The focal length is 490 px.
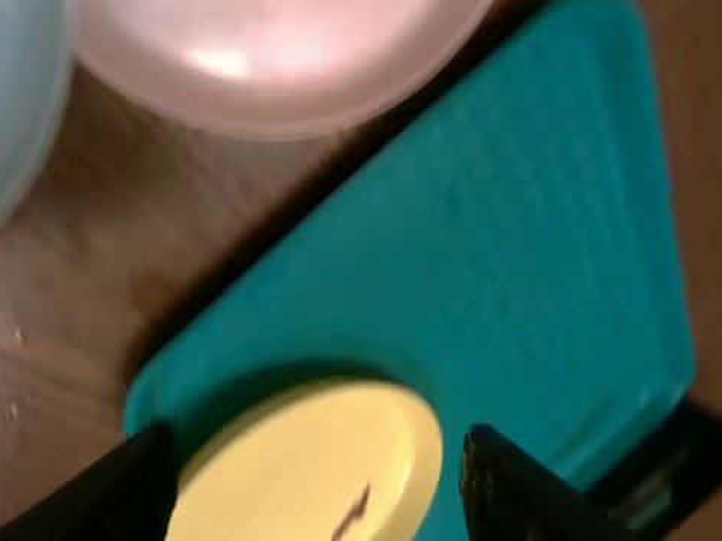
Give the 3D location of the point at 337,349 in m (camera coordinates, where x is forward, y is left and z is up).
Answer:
(0.252, 0.013, -0.041)

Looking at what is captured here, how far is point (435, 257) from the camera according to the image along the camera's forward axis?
0.833 feet

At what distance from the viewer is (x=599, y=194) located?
292mm

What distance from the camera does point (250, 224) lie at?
199 mm

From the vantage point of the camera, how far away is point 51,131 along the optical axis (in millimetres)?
149

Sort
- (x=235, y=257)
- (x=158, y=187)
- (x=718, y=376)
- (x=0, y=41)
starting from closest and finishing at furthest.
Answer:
(x=0, y=41), (x=158, y=187), (x=235, y=257), (x=718, y=376)

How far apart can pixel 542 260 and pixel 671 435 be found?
28.0 centimetres

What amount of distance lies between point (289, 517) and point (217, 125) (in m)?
0.23

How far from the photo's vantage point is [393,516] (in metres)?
0.33

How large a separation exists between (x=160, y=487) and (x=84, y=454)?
16.6 centimetres

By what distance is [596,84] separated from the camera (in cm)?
25.1

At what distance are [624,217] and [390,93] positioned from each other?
0.20 metres

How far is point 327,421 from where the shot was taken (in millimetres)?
264

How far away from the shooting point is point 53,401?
19.4 cm

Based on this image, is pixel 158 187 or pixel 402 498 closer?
pixel 158 187

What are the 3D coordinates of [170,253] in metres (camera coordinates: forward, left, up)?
(0.189, 0.076, 0.007)

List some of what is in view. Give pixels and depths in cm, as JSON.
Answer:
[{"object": "yellow plate", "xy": [304, 459], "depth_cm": 27.0}]

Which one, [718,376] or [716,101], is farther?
[718,376]
